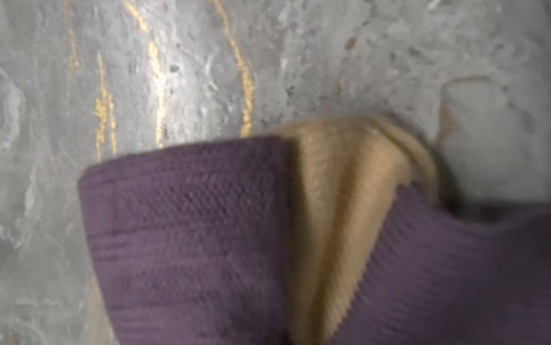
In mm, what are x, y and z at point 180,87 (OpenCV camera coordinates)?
(-25, -21, 102)

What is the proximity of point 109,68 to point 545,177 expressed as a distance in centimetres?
10.3

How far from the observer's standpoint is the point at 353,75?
0.309ft

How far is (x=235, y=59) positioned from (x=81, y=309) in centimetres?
8.3

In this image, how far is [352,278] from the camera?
0.283 feet

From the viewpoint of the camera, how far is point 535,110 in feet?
0.291

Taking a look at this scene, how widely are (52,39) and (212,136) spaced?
5.6 centimetres

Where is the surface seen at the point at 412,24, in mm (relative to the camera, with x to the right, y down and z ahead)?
(27, -29, 91)

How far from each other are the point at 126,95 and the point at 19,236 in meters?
0.058

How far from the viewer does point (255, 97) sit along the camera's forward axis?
9.8 cm

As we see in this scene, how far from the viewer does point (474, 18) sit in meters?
0.089

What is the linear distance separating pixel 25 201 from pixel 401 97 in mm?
110

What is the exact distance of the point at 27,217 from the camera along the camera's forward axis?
0.376ft

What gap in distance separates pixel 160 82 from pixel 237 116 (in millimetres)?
23

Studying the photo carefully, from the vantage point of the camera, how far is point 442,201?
9.3 cm

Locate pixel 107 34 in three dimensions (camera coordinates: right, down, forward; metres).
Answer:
(-0.047, -0.036, 0.104)

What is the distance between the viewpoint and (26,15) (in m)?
0.108

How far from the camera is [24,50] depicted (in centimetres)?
11.0
